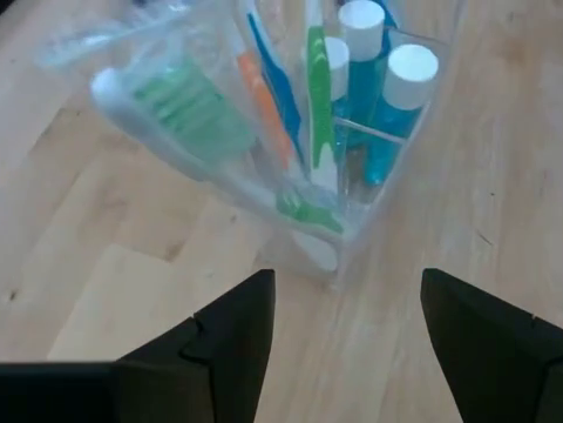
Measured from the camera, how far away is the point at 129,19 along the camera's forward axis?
1.121 feet

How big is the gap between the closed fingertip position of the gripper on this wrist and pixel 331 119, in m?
0.093

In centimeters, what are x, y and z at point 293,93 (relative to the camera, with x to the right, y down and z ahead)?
(0.6, -5.5, 17.7)

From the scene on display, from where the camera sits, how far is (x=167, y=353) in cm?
6.2

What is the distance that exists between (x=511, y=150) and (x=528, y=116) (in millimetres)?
34

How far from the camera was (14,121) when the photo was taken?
11.99 inches

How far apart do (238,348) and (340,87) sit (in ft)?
0.455

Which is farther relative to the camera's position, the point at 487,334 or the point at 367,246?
the point at 367,246

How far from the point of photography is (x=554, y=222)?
224mm

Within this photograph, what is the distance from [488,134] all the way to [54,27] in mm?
368

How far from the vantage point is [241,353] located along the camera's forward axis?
0.075m

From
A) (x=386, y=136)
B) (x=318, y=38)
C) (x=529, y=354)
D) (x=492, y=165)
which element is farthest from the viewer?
(x=492, y=165)

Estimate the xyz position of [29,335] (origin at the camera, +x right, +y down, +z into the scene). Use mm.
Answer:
(-148, 73, 234)

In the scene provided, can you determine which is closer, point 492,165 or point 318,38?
point 318,38

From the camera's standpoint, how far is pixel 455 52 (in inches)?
11.39

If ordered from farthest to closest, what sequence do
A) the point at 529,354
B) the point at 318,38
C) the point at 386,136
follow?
the point at 386,136, the point at 318,38, the point at 529,354

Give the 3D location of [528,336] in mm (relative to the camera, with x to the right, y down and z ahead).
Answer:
(43, 22, 62)

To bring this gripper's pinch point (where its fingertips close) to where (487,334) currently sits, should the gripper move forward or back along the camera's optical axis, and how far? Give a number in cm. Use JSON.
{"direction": "back", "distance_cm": 3.9}

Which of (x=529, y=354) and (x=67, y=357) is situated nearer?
(x=529, y=354)

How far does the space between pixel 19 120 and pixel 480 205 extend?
34.1 centimetres

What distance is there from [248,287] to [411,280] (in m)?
0.155

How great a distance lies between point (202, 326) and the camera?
7.2 cm

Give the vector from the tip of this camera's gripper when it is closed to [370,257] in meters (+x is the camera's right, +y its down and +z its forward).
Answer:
(0.036, 0.008, 0.121)

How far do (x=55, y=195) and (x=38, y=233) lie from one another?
0.092 feet

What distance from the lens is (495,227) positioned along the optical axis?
0.228 m

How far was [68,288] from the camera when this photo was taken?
243 millimetres

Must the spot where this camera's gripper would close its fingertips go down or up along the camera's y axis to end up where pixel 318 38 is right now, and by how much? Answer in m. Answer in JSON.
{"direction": "up", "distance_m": 0.094}
